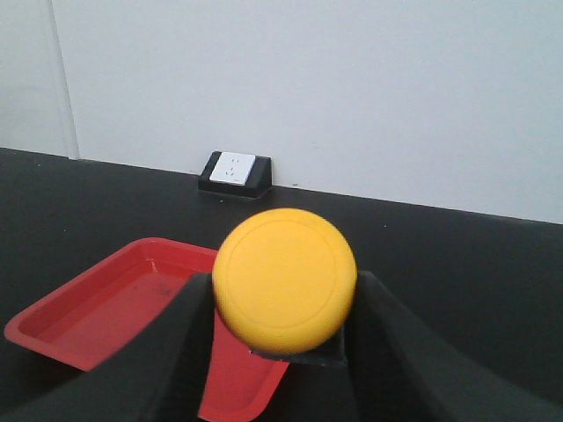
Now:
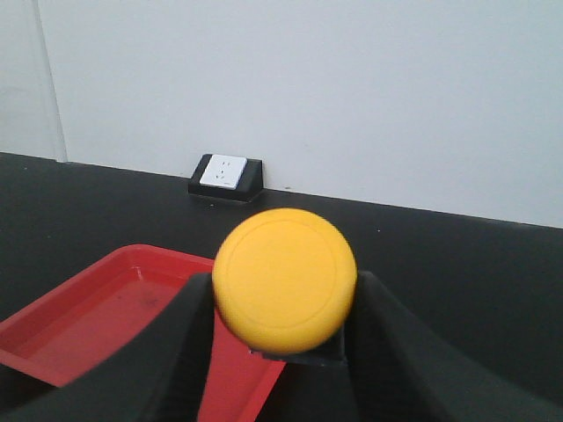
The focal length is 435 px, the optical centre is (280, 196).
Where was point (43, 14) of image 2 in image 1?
[57, 15]
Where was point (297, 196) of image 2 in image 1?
[305, 193]
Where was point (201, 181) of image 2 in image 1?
[211, 178]
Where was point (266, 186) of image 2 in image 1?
[274, 183]
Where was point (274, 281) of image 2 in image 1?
moved
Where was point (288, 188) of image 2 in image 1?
[296, 185]
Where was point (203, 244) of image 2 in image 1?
[214, 238]
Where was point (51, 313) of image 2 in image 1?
[71, 301]
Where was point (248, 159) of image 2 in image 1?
[257, 156]
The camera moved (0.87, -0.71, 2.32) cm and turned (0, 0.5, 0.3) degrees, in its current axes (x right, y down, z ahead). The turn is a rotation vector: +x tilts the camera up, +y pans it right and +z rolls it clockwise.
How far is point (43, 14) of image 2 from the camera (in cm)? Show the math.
In image 1: (57, 15)
Lens distortion: small
Corrected for the turn = (57, 15) rotated by (0, -0.5, -0.3) degrees = (51, 15)
Shift in x = 51 - 43 = 8 px, too small to triangulate
Depth by eye ≈ 102.9 cm
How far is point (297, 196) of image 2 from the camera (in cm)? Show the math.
In image 1: (305, 193)
Lens distortion: small
Corrected for the turn = (305, 193) rotated by (0, -0.5, -0.3) degrees = (301, 193)
Shift in x = 301 - 297 = 4 px, too small to triangulate
Depth by eye ≈ 95.4 cm
